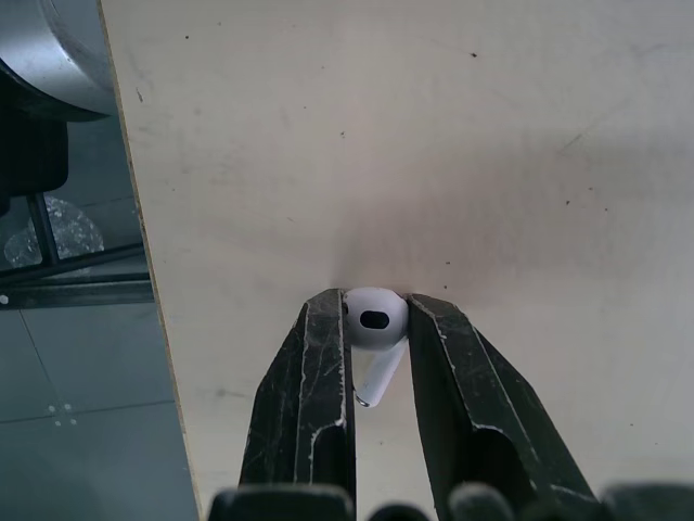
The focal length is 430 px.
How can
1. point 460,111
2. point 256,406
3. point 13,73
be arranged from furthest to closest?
point 13,73
point 460,111
point 256,406

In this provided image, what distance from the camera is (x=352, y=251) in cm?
9.9

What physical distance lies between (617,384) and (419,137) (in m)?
0.08

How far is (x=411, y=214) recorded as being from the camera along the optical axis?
3.76 inches

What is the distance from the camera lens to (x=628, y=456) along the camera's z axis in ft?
0.38

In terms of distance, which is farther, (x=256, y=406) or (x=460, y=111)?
(x=460, y=111)

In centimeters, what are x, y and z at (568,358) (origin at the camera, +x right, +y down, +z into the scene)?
(5.6, 2.5, 10.7)

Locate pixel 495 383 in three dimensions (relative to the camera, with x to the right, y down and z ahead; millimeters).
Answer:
(23, 19, 67)

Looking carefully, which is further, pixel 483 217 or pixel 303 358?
pixel 483 217

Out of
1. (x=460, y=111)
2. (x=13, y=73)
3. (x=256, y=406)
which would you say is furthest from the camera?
(x=13, y=73)

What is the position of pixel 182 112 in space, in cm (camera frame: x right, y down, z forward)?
(-3.6, -3.2, 9.0)

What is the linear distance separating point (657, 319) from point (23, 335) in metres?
1.05

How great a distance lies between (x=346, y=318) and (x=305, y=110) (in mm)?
45

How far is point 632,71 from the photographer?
8.4cm

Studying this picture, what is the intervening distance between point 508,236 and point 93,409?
1.02 m

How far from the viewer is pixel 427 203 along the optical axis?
94 mm

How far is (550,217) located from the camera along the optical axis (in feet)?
0.31

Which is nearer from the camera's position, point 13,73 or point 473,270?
point 473,270

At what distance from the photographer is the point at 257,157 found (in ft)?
0.30

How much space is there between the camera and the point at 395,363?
0.336ft

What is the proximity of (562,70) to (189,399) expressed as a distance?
0.391 feet

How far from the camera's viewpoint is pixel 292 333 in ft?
0.26

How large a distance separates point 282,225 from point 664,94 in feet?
0.28
